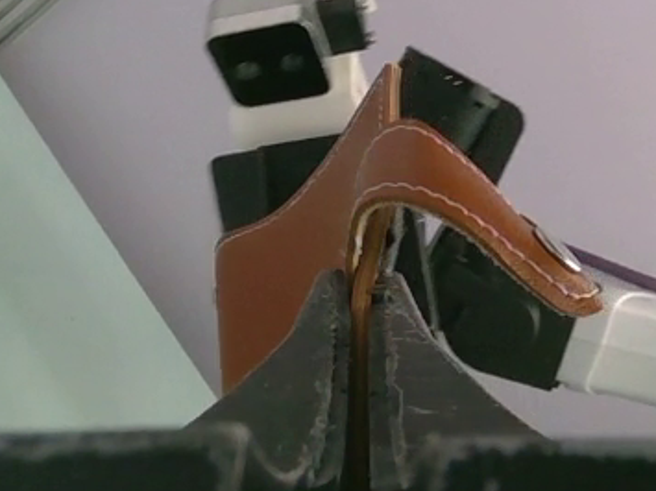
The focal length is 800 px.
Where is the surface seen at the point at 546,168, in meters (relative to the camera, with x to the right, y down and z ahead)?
(0.213, -0.075, 0.759)

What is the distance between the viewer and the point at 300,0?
29.2 centimetres

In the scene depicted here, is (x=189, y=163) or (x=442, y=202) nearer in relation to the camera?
(x=442, y=202)

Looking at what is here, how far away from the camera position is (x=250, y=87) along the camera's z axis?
12.25 inches

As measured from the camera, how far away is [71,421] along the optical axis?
563 mm

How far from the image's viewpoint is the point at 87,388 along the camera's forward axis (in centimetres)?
60.1

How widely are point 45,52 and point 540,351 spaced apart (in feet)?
2.330

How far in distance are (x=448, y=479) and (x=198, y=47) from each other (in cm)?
85.2

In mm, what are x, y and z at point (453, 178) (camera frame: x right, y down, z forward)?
(20, -11, 123)

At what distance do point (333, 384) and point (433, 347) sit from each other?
0.057 feet

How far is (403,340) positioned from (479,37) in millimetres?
717

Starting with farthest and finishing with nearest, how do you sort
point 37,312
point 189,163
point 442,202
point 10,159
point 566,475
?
point 189,163 → point 10,159 → point 37,312 → point 442,202 → point 566,475

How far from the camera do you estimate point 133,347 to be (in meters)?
0.697

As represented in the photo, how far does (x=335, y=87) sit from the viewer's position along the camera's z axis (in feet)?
1.029

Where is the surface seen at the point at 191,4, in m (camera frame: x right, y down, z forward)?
(-0.145, -0.259, 0.845)

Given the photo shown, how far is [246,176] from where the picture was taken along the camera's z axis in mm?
300

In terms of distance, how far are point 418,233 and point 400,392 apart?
0.710ft

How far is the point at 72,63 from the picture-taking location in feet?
2.875

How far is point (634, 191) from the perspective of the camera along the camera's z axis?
0.740 meters

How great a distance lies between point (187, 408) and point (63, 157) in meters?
0.338

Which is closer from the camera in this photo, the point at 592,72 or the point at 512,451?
the point at 512,451

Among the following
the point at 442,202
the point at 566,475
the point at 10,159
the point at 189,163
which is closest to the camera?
the point at 566,475

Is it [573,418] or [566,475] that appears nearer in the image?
[566,475]
